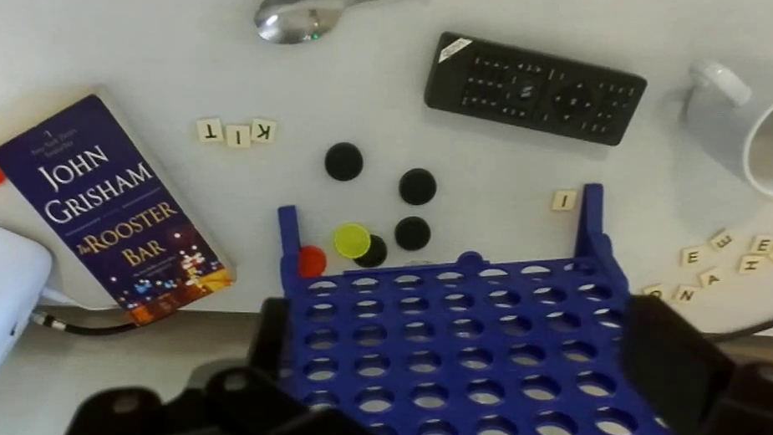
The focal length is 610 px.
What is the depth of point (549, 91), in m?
0.457
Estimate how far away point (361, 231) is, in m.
0.539
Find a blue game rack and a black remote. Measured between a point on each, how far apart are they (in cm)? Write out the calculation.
Blue game rack: pixel (460, 352), depth ~ 41.9 cm
Black remote: pixel (496, 82), depth ~ 45.2 cm
Offset across the image ~ 19.6 cm
Depth offset = 45.2 - 41.9 = 3.3 cm
Total distance = sqrt(offset across the image**2 + depth offset**2) = sqrt(19.6**2 + 3.3**2) = 19.9 cm
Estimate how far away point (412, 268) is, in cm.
50.4
